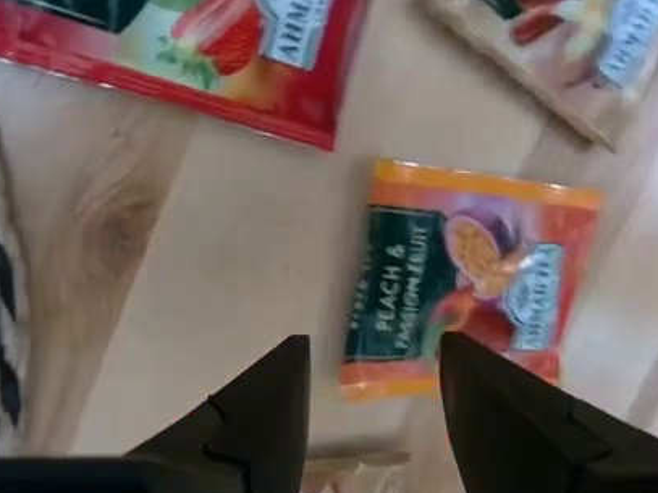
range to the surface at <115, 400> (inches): 5.2
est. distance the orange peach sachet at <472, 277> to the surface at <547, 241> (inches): 1.1
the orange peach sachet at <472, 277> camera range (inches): 5.9
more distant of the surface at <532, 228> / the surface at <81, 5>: surface at <532, 228>
